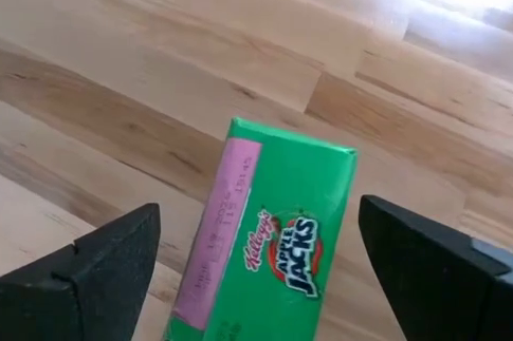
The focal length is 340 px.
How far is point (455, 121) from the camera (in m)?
0.24
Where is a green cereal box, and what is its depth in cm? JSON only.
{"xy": [262, 249], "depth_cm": 9.5}
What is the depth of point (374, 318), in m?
0.20
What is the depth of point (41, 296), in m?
0.05
